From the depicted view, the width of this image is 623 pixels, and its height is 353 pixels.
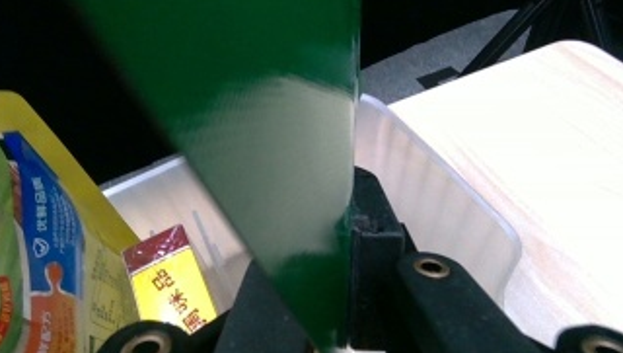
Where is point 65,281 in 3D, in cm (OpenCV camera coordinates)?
(-9.2, 3.9, 15.4)

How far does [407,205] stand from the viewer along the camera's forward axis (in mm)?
252

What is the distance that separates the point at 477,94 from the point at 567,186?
10.6cm

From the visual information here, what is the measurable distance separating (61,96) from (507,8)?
42.85 inches

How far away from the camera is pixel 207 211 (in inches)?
9.91

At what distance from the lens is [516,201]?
296 millimetres

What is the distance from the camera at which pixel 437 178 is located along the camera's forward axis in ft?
0.706

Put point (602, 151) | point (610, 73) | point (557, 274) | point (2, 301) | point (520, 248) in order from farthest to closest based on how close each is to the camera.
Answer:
point (610, 73), point (602, 151), point (557, 274), point (520, 248), point (2, 301)

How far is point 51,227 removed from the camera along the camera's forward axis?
15.3cm

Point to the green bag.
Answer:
(267, 98)

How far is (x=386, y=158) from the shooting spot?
248 millimetres

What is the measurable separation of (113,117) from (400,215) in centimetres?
70.7

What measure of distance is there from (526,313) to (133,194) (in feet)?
0.749

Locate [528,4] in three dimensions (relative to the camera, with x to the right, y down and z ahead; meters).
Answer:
(0.571, -0.453, 1.130)

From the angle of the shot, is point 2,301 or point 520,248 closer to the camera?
point 2,301

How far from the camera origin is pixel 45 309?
0.141 metres

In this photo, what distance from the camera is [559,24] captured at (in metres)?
1.134

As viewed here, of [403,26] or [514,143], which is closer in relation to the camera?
[514,143]
